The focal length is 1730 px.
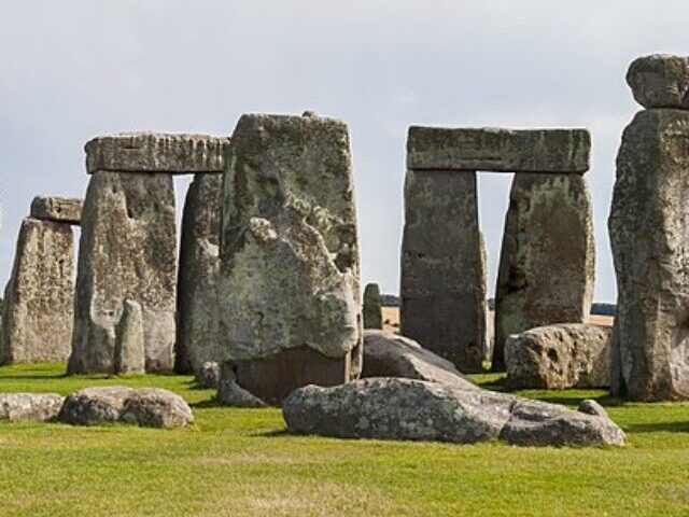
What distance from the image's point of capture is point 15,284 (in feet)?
126

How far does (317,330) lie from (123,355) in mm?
9703

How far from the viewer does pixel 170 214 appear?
109ft

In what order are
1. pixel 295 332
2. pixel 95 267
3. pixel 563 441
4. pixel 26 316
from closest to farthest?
pixel 563 441, pixel 295 332, pixel 95 267, pixel 26 316

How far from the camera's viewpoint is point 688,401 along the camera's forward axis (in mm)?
21656

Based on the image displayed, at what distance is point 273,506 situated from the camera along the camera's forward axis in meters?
11.5

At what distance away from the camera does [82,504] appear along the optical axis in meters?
11.6

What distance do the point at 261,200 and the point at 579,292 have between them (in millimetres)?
13122

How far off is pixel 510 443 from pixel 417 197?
1879 cm

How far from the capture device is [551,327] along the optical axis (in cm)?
2508

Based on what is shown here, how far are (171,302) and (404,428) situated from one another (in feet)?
60.6

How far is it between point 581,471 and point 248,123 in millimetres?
9445

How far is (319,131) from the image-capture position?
21281mm

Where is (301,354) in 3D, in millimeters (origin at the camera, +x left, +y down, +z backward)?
(506, 1148, -20656)

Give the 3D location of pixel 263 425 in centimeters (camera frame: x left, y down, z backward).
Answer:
(81, 167, -1727)

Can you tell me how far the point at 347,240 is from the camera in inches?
837

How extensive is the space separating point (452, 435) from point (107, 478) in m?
3.43

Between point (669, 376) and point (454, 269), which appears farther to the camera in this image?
point (454, 269)

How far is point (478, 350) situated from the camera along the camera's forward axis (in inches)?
1281

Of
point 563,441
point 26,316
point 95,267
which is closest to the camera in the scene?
point 563,441

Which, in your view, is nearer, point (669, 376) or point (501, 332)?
point (669, 376)

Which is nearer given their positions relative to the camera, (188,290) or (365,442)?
(365,442)

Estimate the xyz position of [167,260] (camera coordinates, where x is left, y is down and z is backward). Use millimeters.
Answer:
(3386, 31, -33156)
